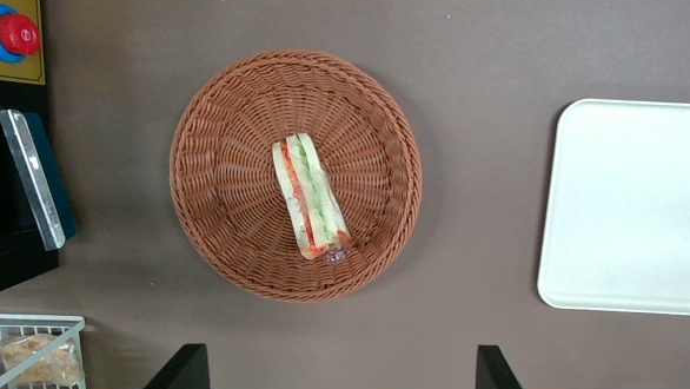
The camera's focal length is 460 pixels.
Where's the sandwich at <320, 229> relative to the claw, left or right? Left
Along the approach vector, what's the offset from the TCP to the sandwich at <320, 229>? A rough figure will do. 31cm
